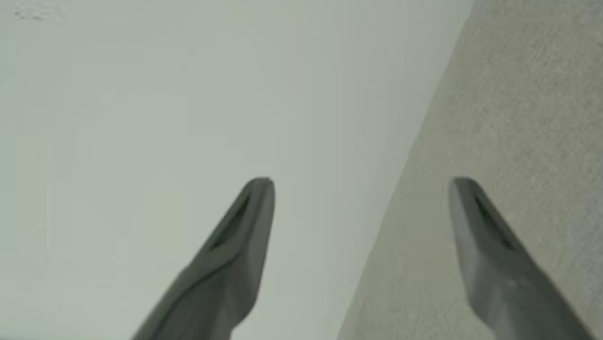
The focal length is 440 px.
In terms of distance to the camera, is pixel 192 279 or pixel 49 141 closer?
pixel 192 279

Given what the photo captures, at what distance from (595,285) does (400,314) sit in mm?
233

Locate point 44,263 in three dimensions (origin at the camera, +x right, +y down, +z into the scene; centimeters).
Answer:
(-49.0, 17.9, 89.4)

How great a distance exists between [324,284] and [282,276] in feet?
0.28

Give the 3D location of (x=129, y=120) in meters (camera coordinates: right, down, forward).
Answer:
(-0.256, -0.075, 0.693)

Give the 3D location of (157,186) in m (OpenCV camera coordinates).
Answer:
(-0.237, 0.028, 0.762)

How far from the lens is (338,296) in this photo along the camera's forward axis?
0.88 m

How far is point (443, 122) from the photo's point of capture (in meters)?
0.38

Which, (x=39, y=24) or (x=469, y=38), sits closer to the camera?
(x=469, y=38)

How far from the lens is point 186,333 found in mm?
74

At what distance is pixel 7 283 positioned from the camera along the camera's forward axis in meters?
0.94

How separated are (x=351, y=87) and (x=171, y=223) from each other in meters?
0.41

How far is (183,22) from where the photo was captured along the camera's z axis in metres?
0.60

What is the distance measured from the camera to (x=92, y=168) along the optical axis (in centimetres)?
75.4

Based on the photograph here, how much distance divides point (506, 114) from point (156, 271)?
2.550 ft

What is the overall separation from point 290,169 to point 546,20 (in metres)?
0.51

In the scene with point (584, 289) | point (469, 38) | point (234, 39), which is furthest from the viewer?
point (234, 39)

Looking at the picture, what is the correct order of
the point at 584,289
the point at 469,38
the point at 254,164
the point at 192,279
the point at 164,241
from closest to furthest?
the point at 192,279 < the point at 584,289 < the point at 469,38 < the point at 254,164 < the point at 164,241

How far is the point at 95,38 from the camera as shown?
2.049ft

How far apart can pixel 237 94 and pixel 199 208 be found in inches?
9.19

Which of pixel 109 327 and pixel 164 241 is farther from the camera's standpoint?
pixel 109 327

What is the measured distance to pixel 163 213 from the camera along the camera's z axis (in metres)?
0.80

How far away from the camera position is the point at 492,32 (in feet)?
1.02
